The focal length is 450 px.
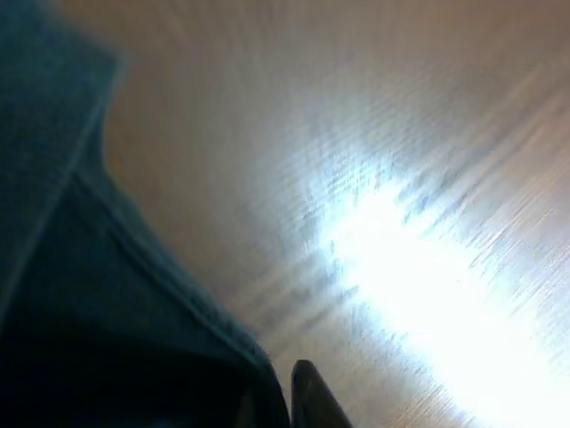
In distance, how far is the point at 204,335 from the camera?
0.135 metres

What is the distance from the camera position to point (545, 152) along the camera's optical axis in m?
0.203

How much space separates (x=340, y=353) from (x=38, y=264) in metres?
0.106

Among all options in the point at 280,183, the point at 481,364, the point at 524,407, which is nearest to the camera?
the point at 280,183

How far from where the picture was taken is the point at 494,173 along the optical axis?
0.188m

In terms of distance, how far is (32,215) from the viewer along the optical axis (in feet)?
0.352

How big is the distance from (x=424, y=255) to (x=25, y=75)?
144 mm

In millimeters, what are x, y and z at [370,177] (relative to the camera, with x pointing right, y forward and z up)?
(29, 157, 12)

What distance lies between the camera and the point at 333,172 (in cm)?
14.9

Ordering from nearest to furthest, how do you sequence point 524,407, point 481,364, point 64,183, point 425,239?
point 64,183
point 425,239
point 481,364
point 524,407

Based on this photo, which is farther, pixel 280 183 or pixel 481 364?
pixel 481 364

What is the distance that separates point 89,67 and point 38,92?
0.013 m

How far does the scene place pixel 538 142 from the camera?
19.9cm

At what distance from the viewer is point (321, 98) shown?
14.2cm

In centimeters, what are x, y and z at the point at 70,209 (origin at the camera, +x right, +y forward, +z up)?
(-5.3, 11.1, 0.1)

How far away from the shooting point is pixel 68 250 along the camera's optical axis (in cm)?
11.3

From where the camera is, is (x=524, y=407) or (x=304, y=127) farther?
(x=524, y=407)

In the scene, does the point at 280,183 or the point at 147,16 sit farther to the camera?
the point at 280,183

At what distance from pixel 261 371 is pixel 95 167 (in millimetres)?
83

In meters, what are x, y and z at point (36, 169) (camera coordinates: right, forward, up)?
(-0.058, 0.105, 0.010)

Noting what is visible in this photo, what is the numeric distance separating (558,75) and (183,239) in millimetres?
175

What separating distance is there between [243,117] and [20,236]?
0.065 m

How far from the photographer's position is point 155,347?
0.127 meters
